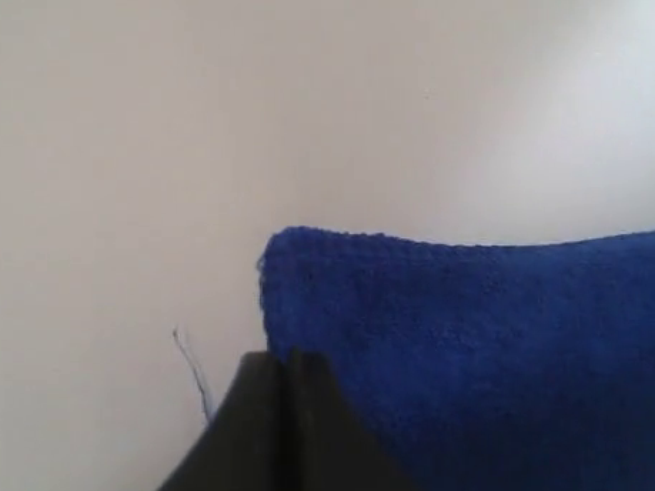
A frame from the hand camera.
The point at (651,159) appears at a camera distance of 25.8 centimetres.
The point at (24,320) is at a depth of 18.5 centimetres.
In this image, the depth of the point at (244,279) is roughly 20.2 centimetres.
Along the camera's viewing axis, the point at (645,69) is 27.9 centimetres out.
